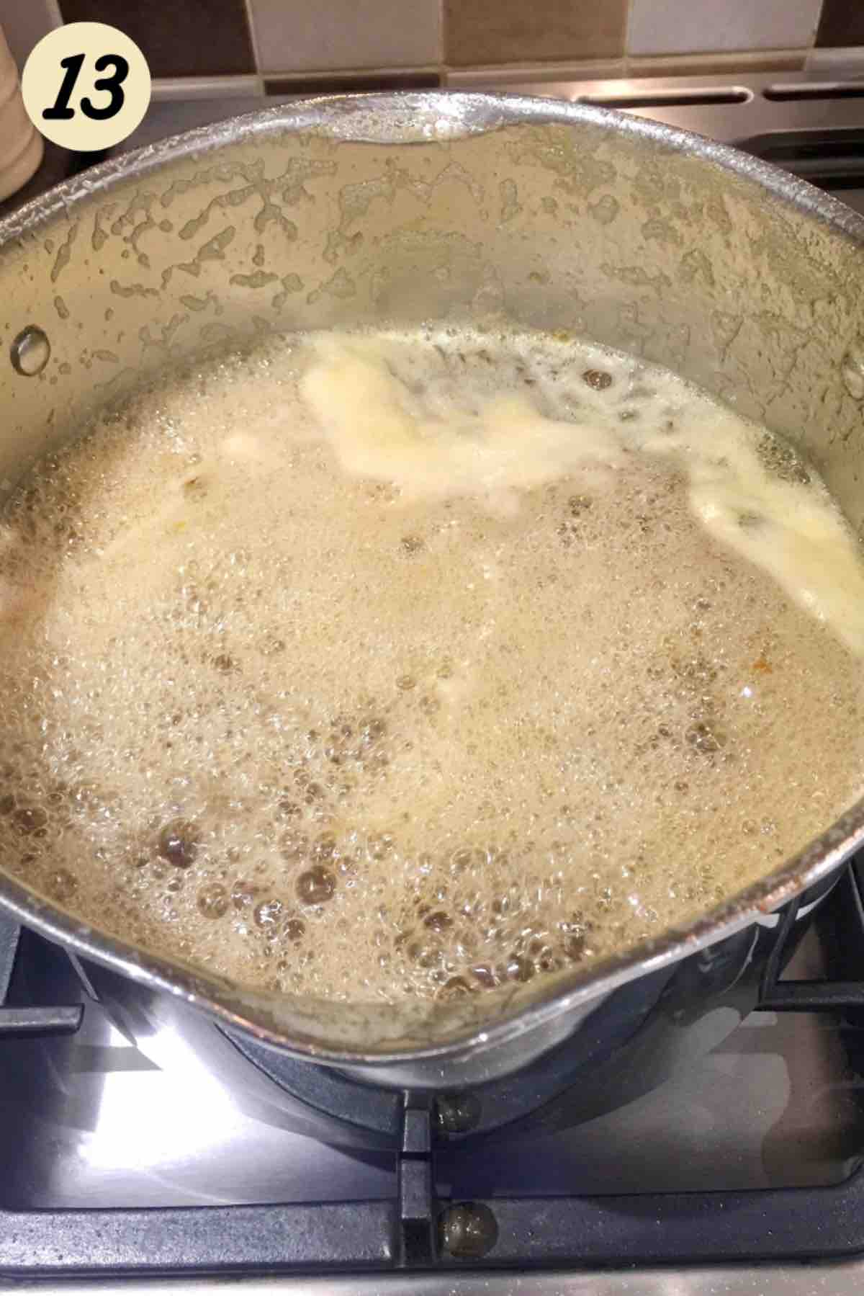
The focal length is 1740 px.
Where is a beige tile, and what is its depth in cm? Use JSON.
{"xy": [718, 64], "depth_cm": 96.5}
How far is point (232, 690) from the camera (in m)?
0.820
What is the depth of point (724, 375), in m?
0.894
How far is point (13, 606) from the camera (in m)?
0.845
